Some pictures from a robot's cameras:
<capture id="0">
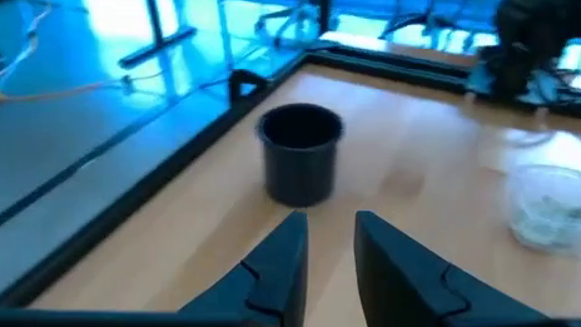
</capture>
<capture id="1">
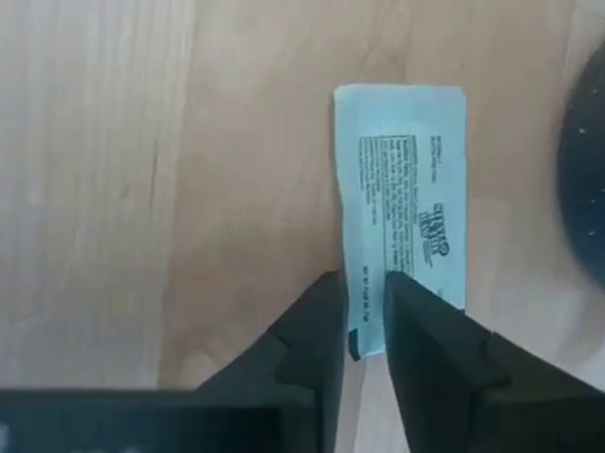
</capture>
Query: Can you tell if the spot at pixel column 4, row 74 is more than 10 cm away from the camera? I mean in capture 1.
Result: No
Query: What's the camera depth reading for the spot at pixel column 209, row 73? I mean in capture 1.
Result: Around 8 cm
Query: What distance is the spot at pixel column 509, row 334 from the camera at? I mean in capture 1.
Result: Around 11 cm
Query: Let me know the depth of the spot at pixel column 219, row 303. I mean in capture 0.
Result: Around 6 cm
